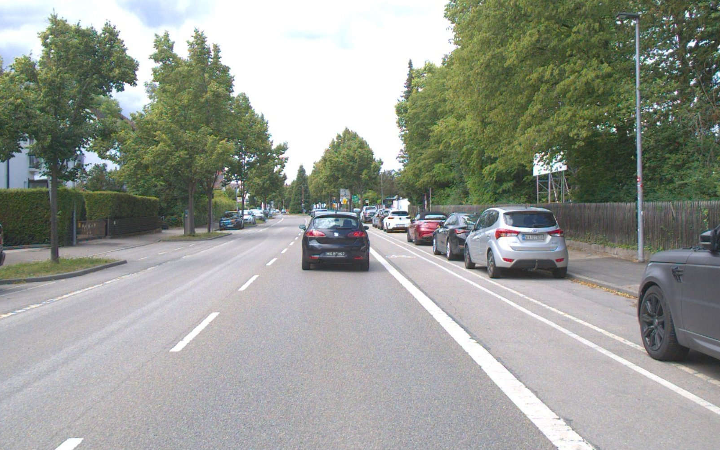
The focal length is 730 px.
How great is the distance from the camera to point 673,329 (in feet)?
24.6

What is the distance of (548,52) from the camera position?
2477 cm

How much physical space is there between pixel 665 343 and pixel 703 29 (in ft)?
43.7

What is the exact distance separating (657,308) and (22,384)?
642cm

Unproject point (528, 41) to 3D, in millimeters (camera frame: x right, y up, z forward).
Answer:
(4969, 5169, 21433)

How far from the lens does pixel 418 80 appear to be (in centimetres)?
7542

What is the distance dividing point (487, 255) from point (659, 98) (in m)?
5.78

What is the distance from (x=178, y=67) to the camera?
4069 cm

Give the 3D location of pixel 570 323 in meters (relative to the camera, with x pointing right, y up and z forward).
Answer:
(2.89, -1.28, 10.03)

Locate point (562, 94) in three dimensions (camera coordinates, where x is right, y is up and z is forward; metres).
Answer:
(6.08, 3.75, 21.83)

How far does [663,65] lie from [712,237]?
1575 centimetres

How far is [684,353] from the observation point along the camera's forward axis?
299 inches

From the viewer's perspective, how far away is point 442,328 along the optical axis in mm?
9475

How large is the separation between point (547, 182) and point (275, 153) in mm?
36492

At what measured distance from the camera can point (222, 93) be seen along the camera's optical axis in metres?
38.5

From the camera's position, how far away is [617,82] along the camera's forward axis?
20.3 metres

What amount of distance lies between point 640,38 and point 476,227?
26.7 ft

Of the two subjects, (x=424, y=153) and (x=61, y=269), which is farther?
(x=424, y=153)

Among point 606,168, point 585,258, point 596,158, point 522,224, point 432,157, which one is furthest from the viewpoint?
point 432,157

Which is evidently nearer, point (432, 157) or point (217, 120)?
point (217, 120)

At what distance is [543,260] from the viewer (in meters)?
16.5

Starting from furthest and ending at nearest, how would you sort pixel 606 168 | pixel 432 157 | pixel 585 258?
1. pixel 432 157
2. pixel 606 168
3. pixel 585 258

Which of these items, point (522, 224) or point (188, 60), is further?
point (188, 60)
